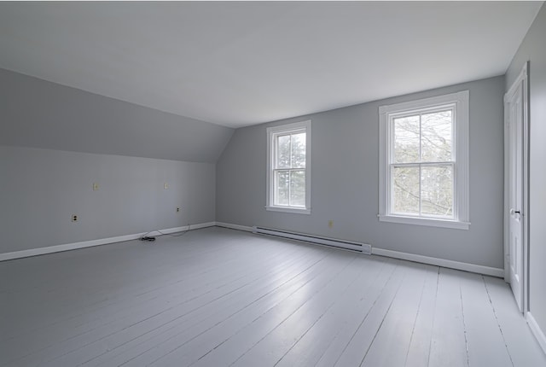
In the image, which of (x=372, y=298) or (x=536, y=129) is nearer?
(x=536, y=129)

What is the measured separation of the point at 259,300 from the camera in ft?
7.97

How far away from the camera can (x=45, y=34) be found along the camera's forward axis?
2.18 meters

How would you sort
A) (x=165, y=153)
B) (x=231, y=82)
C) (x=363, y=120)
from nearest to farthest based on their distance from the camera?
(x=231, y=82) → (x=363, y=120) → (x=165, y=153)

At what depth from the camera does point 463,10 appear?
1860mm

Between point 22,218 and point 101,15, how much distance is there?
3472 mm

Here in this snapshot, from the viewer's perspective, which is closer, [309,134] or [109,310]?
[109,310]

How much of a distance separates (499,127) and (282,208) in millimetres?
3488

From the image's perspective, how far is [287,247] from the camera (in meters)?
4.34

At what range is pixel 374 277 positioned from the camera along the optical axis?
2971 mm

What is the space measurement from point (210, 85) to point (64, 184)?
9.87 feet

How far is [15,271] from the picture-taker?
122 inches

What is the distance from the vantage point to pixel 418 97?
3.52m

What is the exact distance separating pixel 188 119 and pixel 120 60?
7.48 feet

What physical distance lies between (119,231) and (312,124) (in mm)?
4194

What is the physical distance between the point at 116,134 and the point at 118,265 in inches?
90.3

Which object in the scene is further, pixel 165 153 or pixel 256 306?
pixel 165 153

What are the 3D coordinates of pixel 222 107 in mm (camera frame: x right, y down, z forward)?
(-878, -1306, 4289)

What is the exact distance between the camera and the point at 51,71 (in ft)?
9.50

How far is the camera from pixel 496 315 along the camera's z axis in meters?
2.17

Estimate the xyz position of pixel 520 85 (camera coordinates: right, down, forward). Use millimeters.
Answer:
(2248, -886, 2250)

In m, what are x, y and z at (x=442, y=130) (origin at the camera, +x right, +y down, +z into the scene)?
(2.33, -0.73, 3.41)

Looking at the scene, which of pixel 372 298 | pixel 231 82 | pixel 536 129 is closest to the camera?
pixel 536 129
